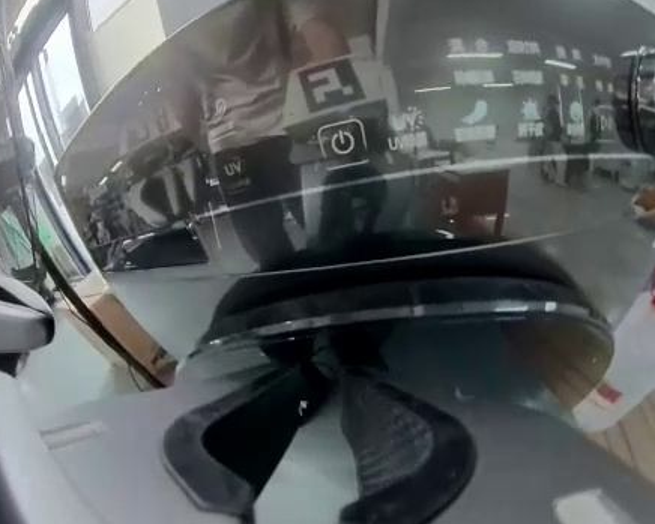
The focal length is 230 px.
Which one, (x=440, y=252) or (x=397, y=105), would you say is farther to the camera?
(x=440, y=252)

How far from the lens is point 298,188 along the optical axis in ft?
0.330

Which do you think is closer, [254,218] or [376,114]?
[376,114]

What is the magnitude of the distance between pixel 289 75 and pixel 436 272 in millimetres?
120

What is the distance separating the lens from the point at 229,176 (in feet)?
0.335

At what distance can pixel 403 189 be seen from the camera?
0.094 m

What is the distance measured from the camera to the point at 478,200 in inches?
3.59

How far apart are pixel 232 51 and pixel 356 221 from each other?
96 mm

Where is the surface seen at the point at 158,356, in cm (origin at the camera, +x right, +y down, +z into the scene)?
(-83.8, 48.0, 92.9)

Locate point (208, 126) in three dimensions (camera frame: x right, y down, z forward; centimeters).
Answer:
(-5.6, -6.4, 9.0)

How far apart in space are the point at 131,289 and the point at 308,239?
21.1cm

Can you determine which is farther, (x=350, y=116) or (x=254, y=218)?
(x=254, y=218)

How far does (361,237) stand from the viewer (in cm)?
11.1

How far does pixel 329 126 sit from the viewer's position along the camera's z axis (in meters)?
0.084

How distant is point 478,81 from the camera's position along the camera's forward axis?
6.4cm

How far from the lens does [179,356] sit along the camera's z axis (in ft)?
0.886

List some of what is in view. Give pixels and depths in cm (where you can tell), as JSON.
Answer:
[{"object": "round glass door", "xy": [409, 302]}, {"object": "control panel", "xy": [439, 129], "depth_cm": 7.8}]

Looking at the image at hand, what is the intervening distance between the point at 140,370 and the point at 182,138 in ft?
3.211
